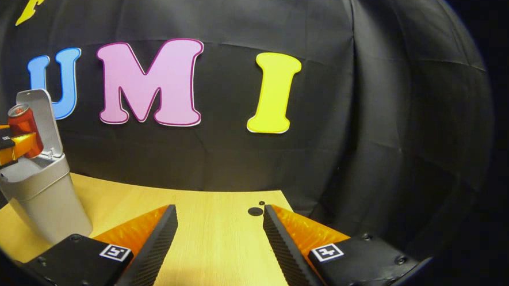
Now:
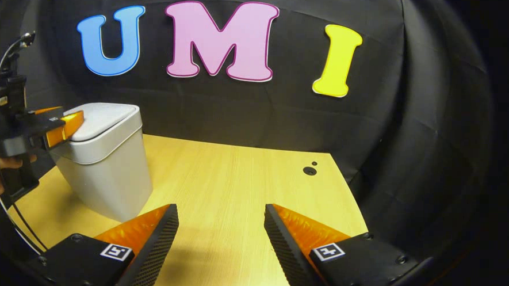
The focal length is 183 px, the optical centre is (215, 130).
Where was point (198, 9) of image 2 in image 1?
[124, 51]
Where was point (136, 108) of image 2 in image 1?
[61, 157]
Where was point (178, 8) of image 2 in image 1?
[107, 51]
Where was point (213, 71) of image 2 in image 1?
[141, 117]
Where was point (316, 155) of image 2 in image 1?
[263, 194]
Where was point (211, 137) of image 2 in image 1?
[150, 182]
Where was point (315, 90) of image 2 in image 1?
[250, 129]
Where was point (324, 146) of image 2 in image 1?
[272, 183]
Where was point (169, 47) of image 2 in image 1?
[101, 92]
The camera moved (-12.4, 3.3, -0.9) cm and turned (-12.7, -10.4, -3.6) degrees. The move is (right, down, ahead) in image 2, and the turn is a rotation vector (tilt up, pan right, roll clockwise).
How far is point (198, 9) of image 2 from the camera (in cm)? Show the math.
Match in image 1: (124, 51)
Lens distortion: too large to triangulate
Depth by eye: about 44.9 cm
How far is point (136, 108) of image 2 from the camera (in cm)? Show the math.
Match in image 1: (61, 157)
Lens distortion: too large to triangulate
Depth by eye: about 40.1 cm
